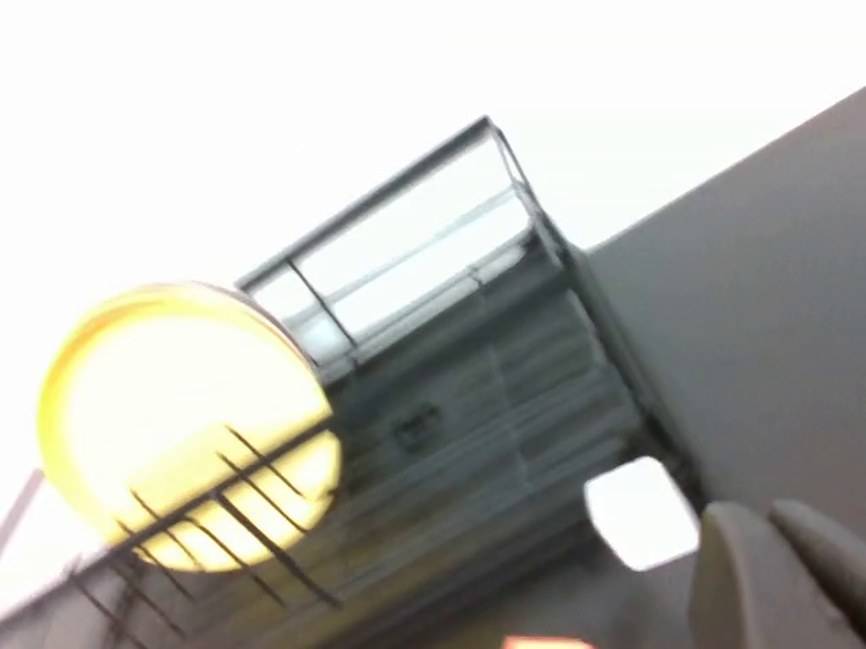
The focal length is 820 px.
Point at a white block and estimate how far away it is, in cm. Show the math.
Position in the image: (643, 511)
Opposite edges: (618, 467), (666, 563)
Size in the image = √((666 - 618)² + (563 - 467)²) = 107 px
Actual size ≈ 4.9 cm
Depth = focal length · actual size / size in the image = 820 · 4.9 / 107 = 37.6 cm
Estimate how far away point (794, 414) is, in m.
0.41
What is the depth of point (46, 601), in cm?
44.0
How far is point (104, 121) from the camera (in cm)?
60.5
